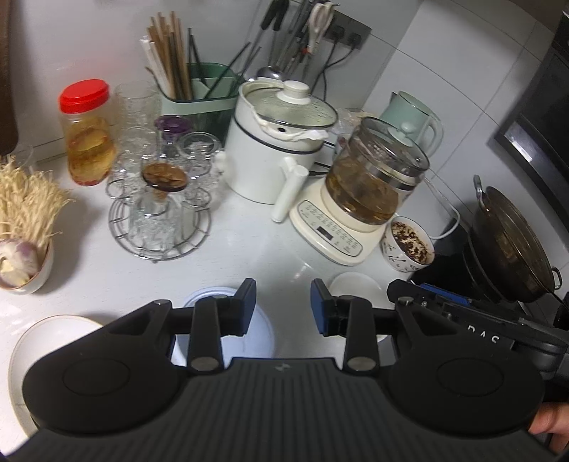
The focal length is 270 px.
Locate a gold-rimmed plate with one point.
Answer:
[53,330]

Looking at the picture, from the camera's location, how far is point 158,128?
1.115ft

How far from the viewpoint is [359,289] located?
41.2cm

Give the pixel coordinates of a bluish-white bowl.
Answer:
[263,330]

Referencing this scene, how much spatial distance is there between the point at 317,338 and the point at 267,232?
0.197m

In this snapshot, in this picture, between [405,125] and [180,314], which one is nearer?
[180,314]

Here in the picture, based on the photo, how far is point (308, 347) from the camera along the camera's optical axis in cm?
35.1

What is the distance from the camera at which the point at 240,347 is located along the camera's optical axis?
31.5 centimetres

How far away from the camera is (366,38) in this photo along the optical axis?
0.661m

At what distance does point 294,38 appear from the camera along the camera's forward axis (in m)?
0.433

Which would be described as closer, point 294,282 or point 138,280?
point 138,280

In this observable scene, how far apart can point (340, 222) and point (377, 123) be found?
0.640 ft

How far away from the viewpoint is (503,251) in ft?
1.423

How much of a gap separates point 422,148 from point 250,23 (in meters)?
0.599

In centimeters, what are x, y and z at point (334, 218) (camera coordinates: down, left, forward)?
(-1.0, -9.5, 49.4)

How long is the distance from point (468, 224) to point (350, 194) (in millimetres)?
661

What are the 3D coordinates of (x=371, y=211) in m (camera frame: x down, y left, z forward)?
(-0.022, -0.154, 0.458)

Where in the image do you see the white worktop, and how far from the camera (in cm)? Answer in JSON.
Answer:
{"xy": [249, 256], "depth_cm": 41.9}

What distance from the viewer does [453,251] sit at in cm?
63.4

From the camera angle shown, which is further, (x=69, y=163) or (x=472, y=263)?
(x=472, y=263)
